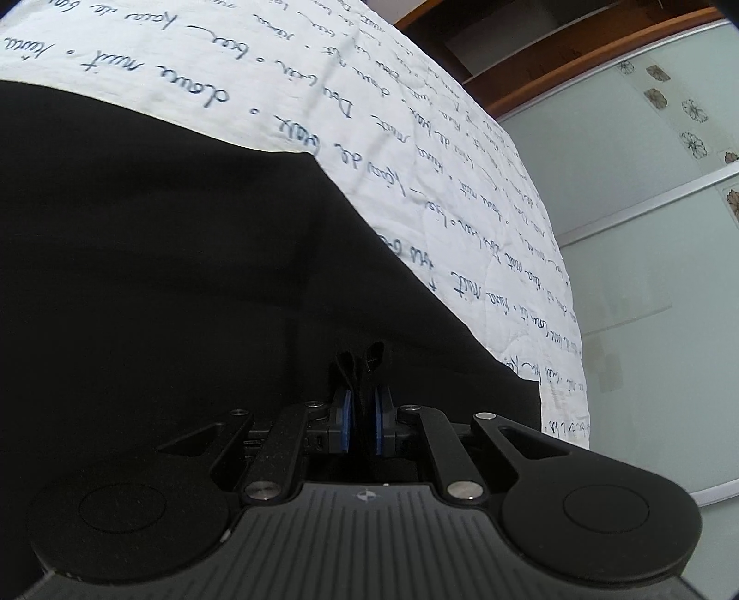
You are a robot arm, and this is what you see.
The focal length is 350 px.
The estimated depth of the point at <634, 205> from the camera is 0.730 meters.
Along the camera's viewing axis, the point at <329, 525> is 0.052 meters out.
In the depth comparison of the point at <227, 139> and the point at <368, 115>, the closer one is the point at <227, 139>.
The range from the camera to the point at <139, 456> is 0.063 meters.
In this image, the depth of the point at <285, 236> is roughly 0.166 meters.
